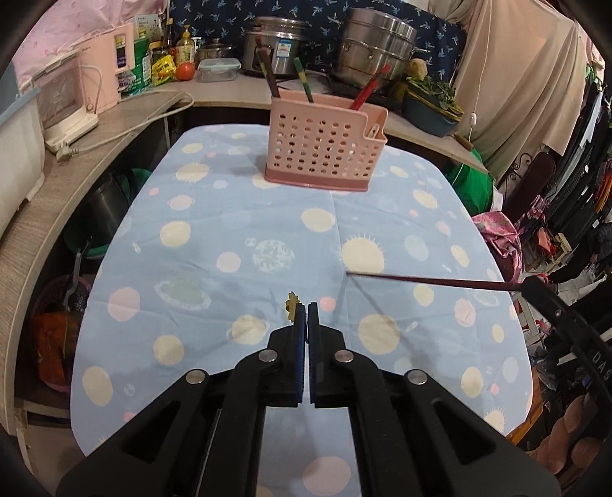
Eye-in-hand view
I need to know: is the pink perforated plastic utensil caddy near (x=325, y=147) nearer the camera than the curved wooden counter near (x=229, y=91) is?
Yes.
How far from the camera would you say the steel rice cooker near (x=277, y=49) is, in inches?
23.6 inches.
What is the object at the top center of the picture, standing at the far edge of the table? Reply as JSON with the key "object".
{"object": "pink perforated plastic basket"}
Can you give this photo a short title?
Robot gripper over a dotted tablecloth
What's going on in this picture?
A black gripper reaches over a table with a light blue spotted cloth, where a pink basket holds a few long-handled items, with steel pots on a cluttered counter behind and hanging clothes to the right.
